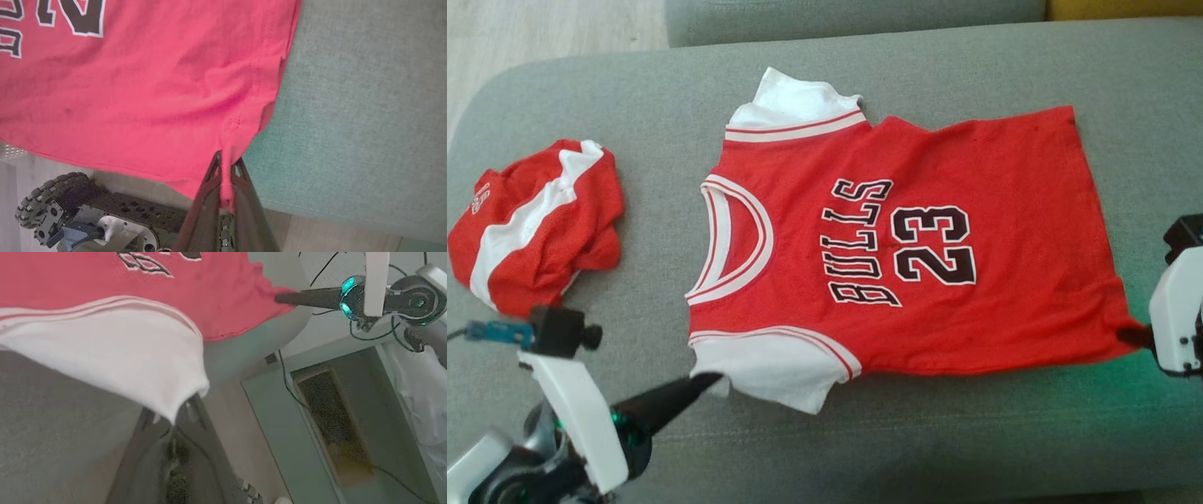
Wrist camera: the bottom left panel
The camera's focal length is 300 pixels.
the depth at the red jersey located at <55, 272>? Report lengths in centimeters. The depth is 17 centimeters.
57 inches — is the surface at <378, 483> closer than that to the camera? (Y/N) Y
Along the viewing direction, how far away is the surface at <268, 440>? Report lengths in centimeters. About 117 centimeters.
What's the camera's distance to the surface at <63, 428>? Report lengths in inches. Estimated at 8 inches.
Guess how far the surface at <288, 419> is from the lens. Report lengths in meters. Its depth is about 1.11 meters.
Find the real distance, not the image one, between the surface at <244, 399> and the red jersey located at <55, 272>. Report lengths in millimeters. Looks like 966 millimeters.
